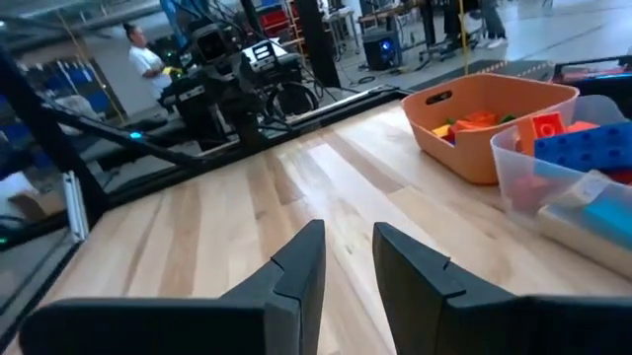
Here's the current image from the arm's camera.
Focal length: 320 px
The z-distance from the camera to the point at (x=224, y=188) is 56.3 cm.
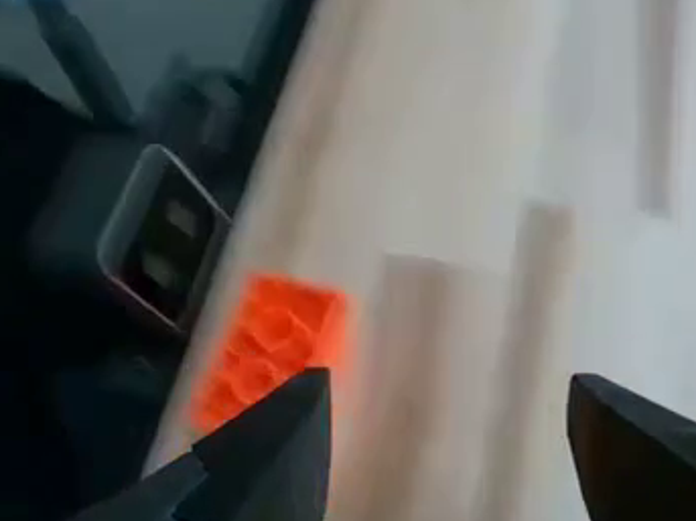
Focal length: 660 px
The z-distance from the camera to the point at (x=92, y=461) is 20.8 cm.
